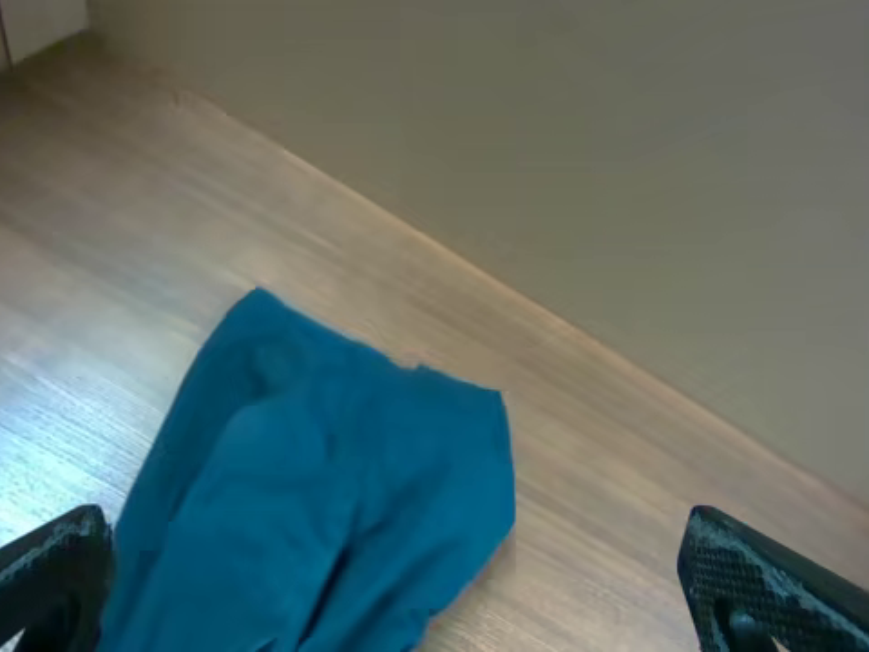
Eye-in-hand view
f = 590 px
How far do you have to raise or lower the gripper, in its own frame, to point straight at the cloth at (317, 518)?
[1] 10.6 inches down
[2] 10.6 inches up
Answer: [1] 10.6 inches down
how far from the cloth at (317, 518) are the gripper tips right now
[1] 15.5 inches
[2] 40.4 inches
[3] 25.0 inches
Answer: [1] 15.5 inches
